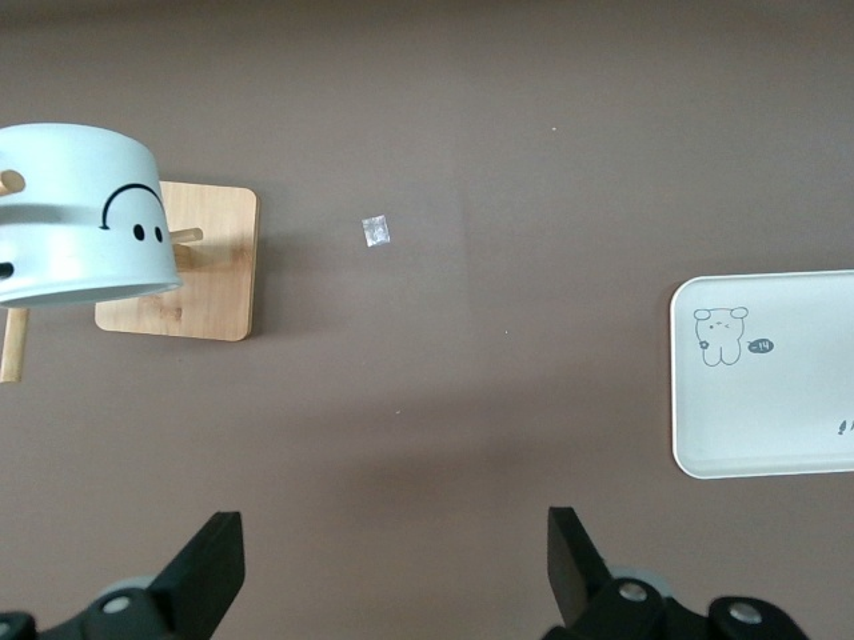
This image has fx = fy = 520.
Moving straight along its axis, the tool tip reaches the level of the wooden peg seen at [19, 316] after 15.3 cm.
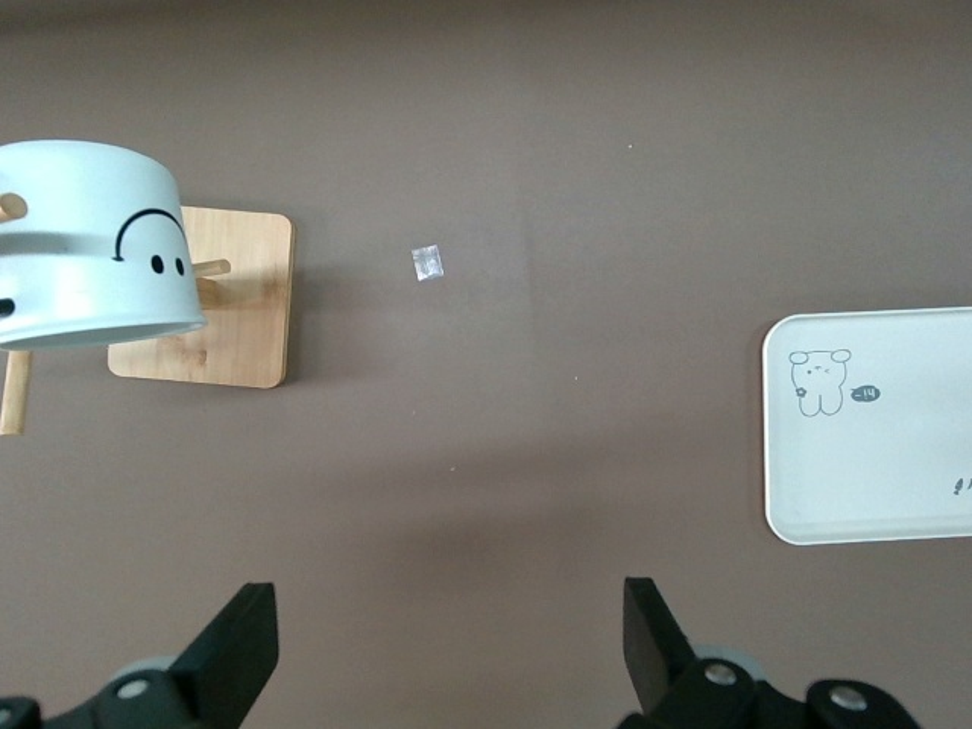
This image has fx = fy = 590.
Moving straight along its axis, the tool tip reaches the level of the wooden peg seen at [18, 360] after 15.5 cm.
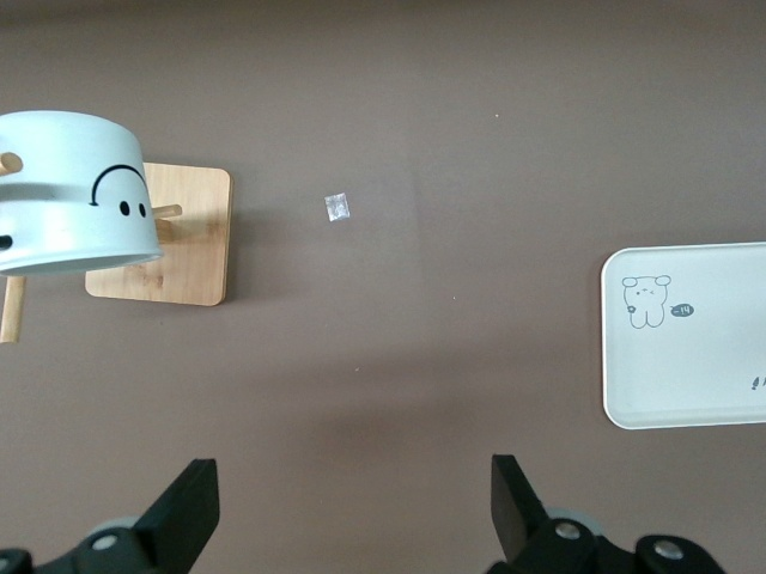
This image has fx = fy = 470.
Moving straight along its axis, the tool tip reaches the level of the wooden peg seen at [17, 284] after 15.5 cm.
